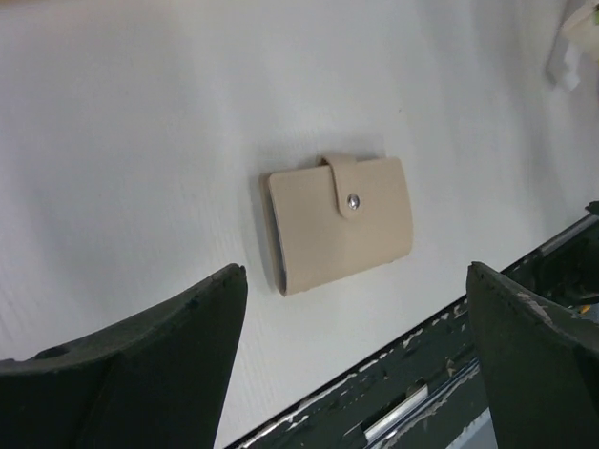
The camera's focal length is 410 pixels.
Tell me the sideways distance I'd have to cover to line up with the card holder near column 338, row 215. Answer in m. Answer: Roughly 0.012 metres to the left.
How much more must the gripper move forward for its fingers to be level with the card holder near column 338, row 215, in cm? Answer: Something like 9.2 centimetres.
